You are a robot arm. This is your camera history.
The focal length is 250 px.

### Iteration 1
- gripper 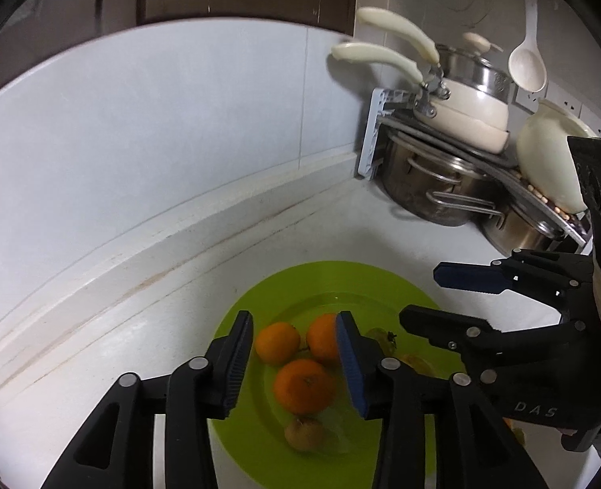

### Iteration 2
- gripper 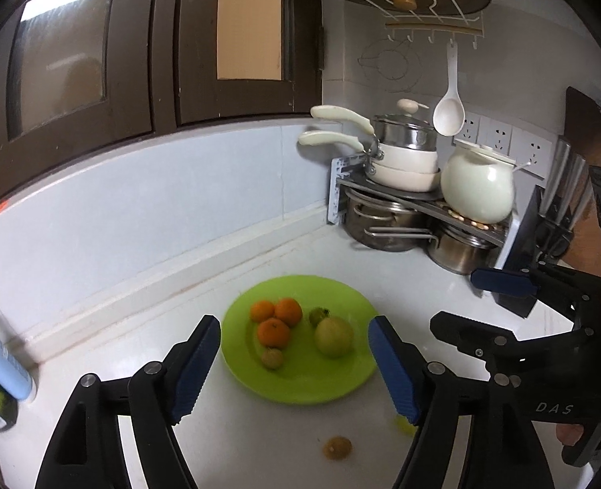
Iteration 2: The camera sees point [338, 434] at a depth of 20.5 centimeters.
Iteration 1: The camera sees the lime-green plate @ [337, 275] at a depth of 24.0 centimeters.
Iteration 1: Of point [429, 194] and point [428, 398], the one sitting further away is point [429, 194].
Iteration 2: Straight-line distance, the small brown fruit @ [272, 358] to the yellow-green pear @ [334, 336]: 7.8 centimeters.
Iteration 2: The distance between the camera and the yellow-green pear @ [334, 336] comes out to 27.7 centimeters.
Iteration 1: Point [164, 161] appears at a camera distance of 19.7 centimeters.
